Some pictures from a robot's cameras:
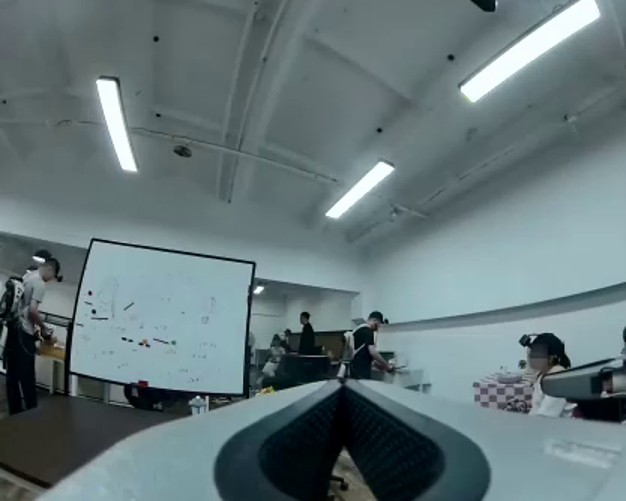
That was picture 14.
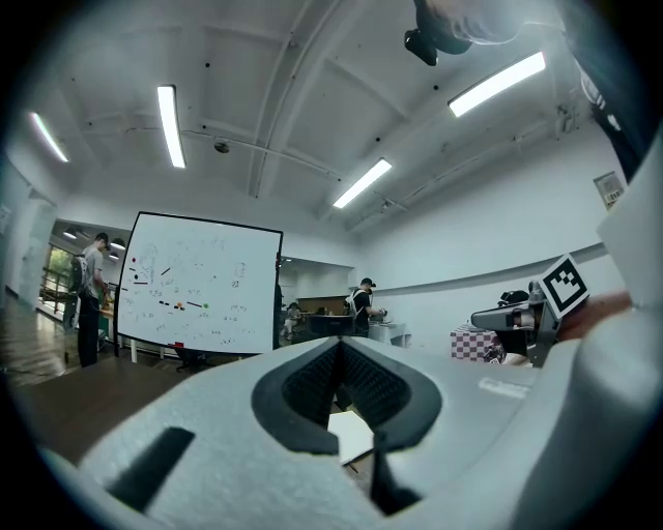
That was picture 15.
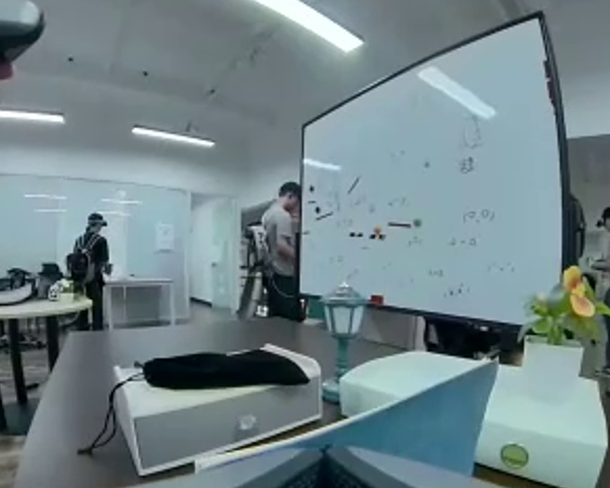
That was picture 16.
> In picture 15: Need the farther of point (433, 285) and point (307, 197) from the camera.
Point (307, 197)
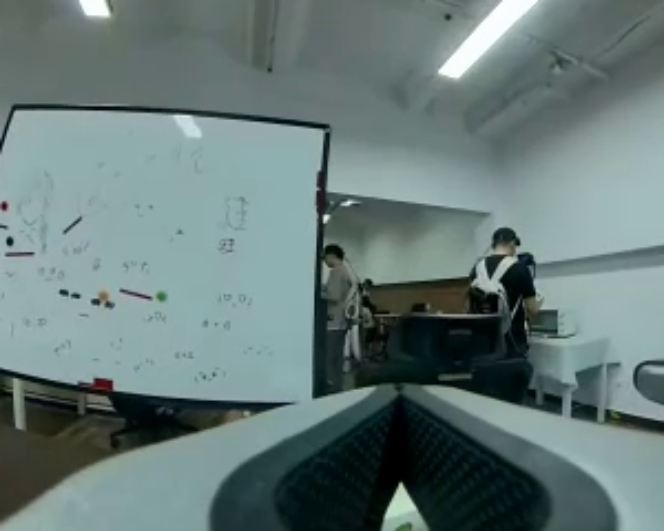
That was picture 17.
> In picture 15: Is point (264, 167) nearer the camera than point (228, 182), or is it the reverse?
Point (264, 167)
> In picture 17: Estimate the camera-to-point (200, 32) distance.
About 2.79 m
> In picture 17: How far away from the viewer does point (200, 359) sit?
About 0.95 m
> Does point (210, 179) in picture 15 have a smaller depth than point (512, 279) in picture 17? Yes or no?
No
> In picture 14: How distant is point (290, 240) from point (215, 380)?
About 2.99 m
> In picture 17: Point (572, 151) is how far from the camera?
About 2.52 m
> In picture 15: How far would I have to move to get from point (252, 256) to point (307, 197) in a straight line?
About 2.77 m
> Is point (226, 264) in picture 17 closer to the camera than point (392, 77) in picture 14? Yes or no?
Yes
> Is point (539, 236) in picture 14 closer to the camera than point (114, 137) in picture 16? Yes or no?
Yes
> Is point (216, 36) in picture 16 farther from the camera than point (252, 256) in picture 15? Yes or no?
Yes
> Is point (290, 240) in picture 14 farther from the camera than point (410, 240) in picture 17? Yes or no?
No
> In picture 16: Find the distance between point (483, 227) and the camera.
About 0.82 m
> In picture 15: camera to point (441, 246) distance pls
About 2.38 m
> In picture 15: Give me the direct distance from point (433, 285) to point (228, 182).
About 4.58 m
